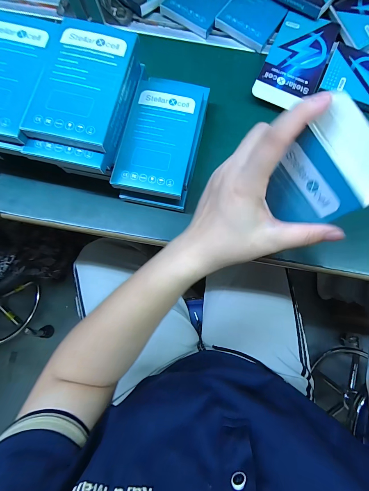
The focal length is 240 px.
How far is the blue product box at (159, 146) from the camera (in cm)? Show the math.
Edge pixels: (173, 80), (144, 193)
True size ≈ 13.5 cm
Apparent size = √((173 − 144)² + (193 − 80)²) = 117 px
Distance from the camera = focal length × true size / apparent size = 240 × 13.5 / 117 = 27.7 cm
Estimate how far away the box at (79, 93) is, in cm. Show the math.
Edge pixels: (102, 24), (63, 145)
True size ≈ 12.7 cm
Apparent size = √((102 − 63)² + (145 − 24)²) = 127 px
Distance from the camera = focal length × true size / apparent size = 240 × 12.7 / 127 = 24.0 cm
